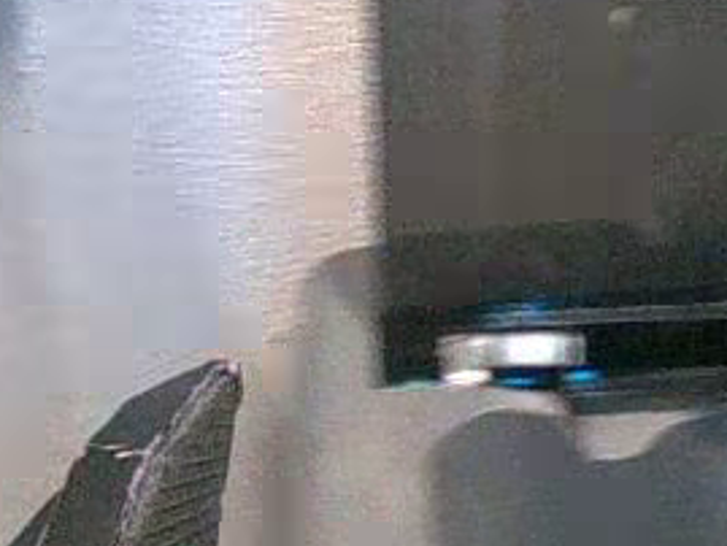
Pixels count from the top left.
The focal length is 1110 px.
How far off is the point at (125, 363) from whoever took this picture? 0.558 m.
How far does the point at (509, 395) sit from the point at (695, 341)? 0.078 m.
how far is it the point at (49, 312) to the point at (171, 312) 0.079 m.
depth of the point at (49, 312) 0.490 m.
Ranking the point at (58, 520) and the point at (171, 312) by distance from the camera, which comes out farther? The point at (171, 312).
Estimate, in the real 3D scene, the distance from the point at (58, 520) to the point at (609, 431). 0.285 m.
